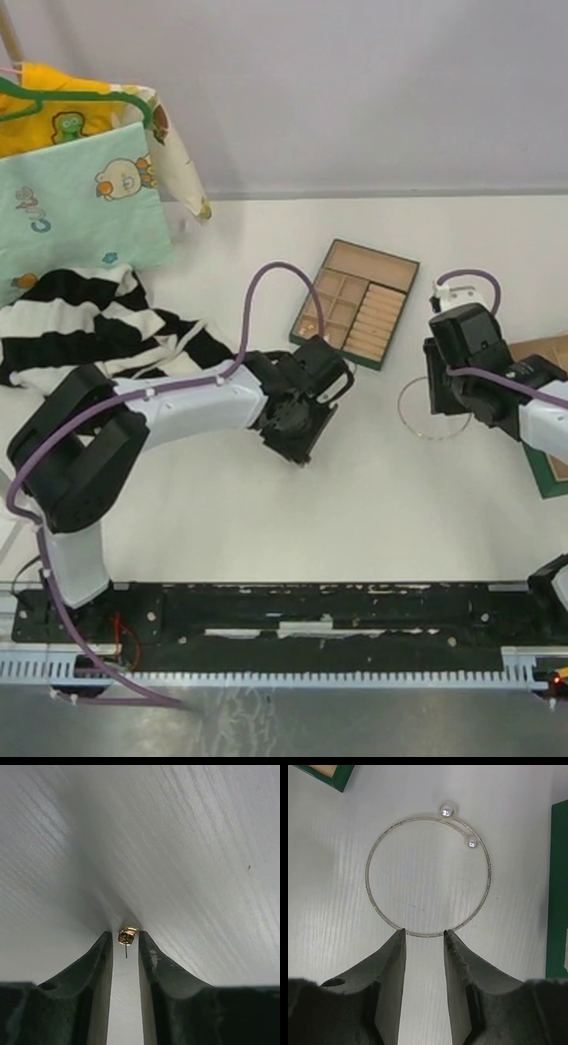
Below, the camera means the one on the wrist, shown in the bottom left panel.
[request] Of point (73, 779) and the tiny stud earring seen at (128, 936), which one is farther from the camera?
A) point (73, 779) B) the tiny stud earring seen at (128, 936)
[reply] B) the tiny stud earring seen at (128, 936)
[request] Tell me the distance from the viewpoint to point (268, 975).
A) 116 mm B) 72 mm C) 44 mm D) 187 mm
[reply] D) 187 mm
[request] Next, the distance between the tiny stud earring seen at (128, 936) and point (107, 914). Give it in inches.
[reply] 0.7 in
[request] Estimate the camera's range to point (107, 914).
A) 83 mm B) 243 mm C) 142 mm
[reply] C) 142 mm
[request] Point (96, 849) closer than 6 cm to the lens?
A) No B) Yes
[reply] A) No
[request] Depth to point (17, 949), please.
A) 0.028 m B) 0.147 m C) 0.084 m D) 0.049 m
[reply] B) 0.147 m
